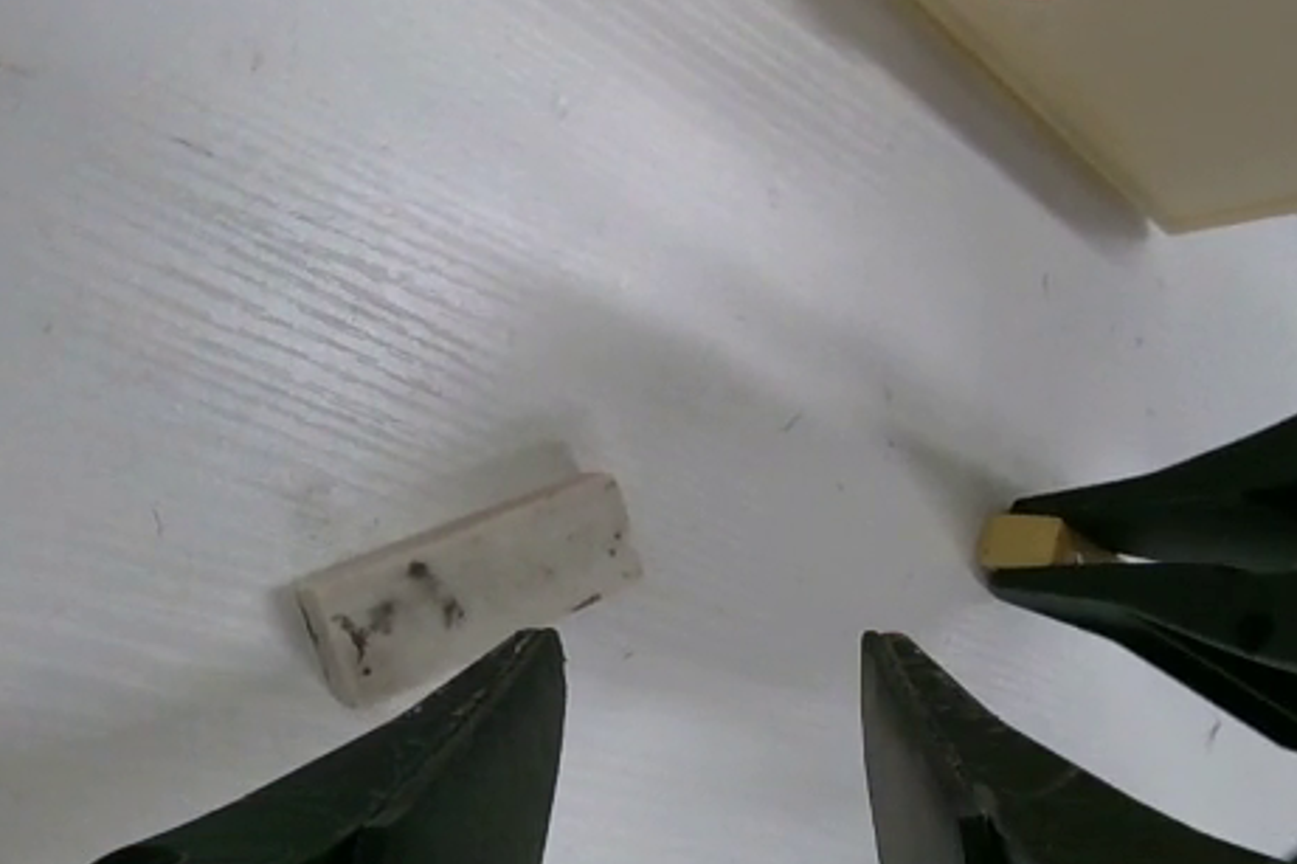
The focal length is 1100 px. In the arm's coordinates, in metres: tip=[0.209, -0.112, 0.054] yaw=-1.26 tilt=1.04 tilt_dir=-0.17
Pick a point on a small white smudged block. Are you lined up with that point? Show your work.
Small white smudged block: pixel (406, 614)
Where the gripper would land if it went straight down: (551, 628)
Error right in the image ≈ -0.025 m
Error up in the image ≈ 0.004 m
Image right, in the arm's axes = (cos(yaw), sin(yaw)) = (cos(-1.26), sin(-1.26)) = (0.306, -0.952)
Image up, in the arm's axes = (-sin(yaw), cos(yaw)) = (0.952, 0.306)
Move = error right · image right + error up · image up = -0.025 · (0.306, -0.952) + 0.004 · (0.952, 0.306) = (-0.004, 0.025) m
Goal = tip + move = (0.209, -0.112) + (-0.004, 0.025) = (0.205, -0.087) m
Distance to move = √((-0.004)² + 0.025²) = 0.025 m
Lined up (within 0.02 m)? 0.025 ≥ 0.02, so no
